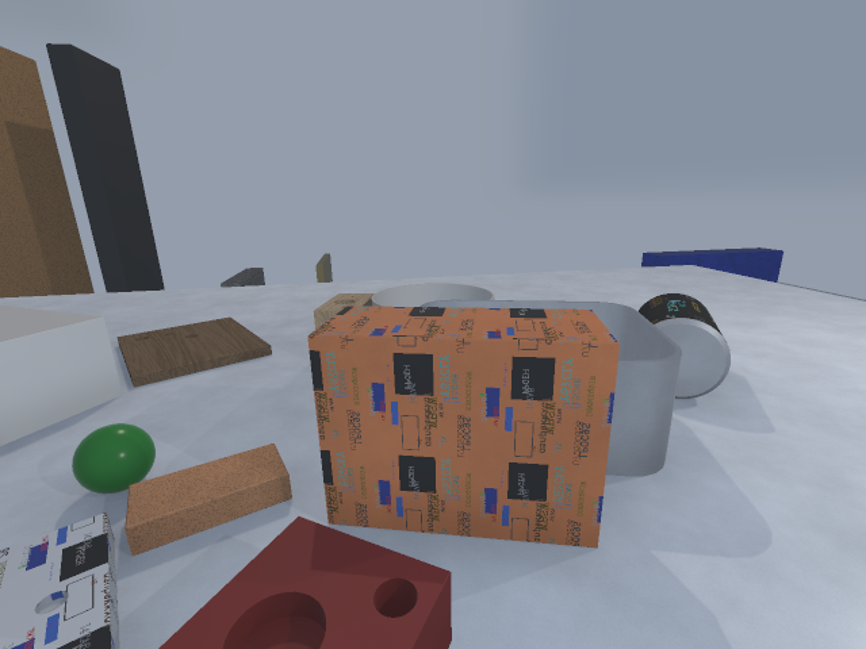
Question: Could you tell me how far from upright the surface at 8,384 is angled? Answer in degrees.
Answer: 0 degrees

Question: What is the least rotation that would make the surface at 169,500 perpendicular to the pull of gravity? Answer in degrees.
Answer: 0 degrees

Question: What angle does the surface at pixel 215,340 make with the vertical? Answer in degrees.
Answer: 90 degrees

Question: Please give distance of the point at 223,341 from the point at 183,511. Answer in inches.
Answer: 12.9 inches

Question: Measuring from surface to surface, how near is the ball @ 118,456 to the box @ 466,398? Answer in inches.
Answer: 4.9 inches

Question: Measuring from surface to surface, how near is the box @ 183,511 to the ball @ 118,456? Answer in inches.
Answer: 0.5 inches

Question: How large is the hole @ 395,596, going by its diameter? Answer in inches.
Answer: 0.6 inches

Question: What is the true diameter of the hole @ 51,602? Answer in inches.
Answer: 0.4 inches

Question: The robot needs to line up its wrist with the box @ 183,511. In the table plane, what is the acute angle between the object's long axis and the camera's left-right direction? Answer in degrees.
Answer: 31 degrees

